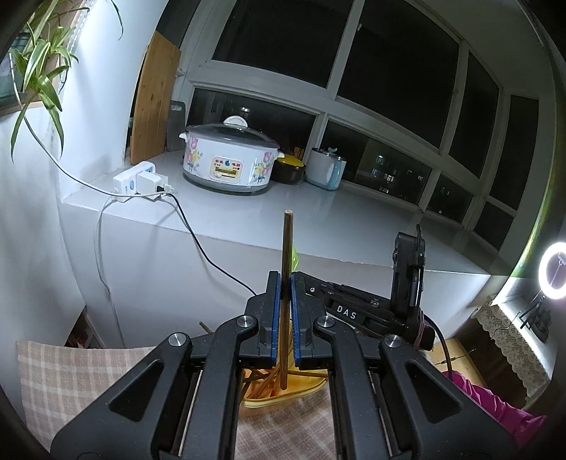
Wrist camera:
Find the depth of the white-and-blue kettle @ <325, 167>. A rough figure will do.
=> 87 cm
If you measured straight from the leaning wooden board @ <152, 102> to the white-and-blue kettle @ <325, 167> with a ruler, what would you get? A rough figure will do.
=> 71 cm
More than 200 cm between the camera and the spot at <396, 148>? (yes/no)
=> no
From where this photo was taken, how far away is the leaning wooden board @ <152, 102>? A rough figure will do.
=> 55 cm
Estimate how far from the lens the grey counter @ <318, 212> is. A rough figure will do.
=> 62 cm
Is the flowered rice cooker @ <230, 159> further away from the camera than the spot at <165, 284>? (yes/no)
=> yes
Distance of the yellow tray @ <283, 396> from the lens? A rough figure will do.
=> 18 cm
need distance the yellow tray @ <283, 396> to the grey counter @ <318, 212>
A rough figure will do.
=> 50 cm
